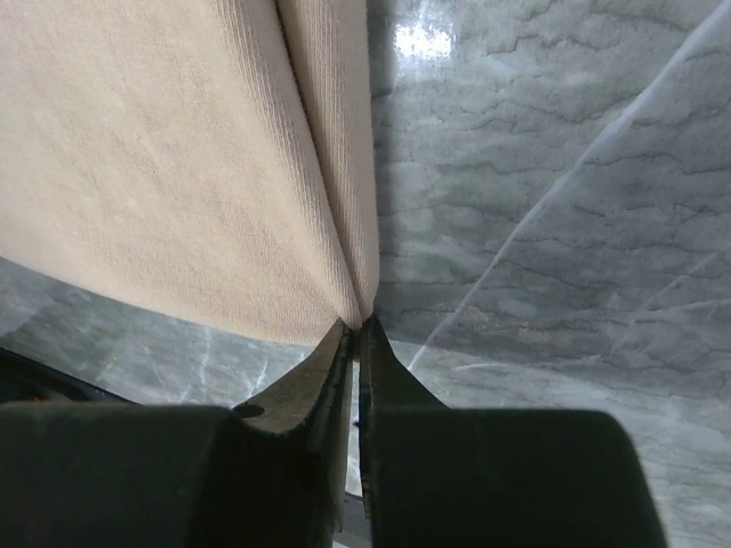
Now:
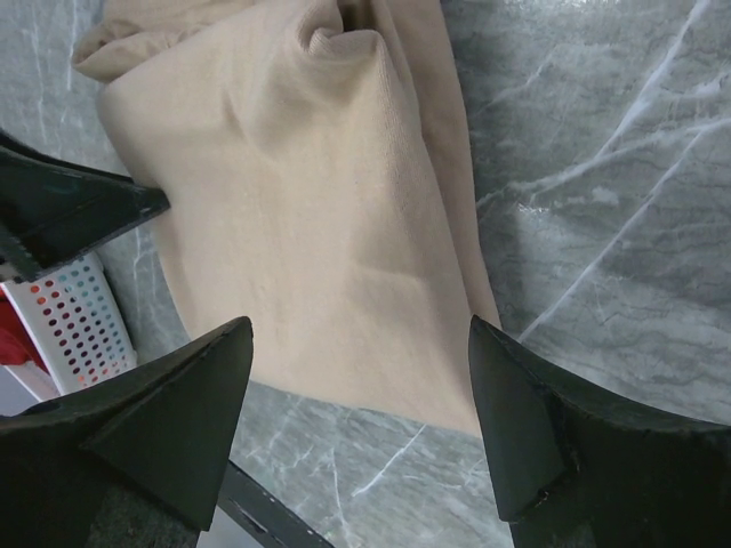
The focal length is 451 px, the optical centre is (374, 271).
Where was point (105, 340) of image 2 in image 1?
out of view
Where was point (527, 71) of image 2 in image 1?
moved
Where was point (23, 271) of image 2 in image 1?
out of view
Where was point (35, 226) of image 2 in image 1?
out of view
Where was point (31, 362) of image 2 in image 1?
out of view
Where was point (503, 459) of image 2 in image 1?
on the gripper
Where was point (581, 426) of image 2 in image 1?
on the gripper
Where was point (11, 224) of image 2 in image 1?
out of view
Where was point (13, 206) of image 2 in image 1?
out of view
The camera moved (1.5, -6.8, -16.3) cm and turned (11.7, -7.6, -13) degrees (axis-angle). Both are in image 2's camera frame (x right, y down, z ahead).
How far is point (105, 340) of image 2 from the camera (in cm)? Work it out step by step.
In image 1: out of view, so can't triangulate
Depth by eye ≈ 46.6 cm
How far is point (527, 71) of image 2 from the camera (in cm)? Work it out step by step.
In image 1: it moved, so can't triangulate
Depth by eye ≈ 15.1 cm
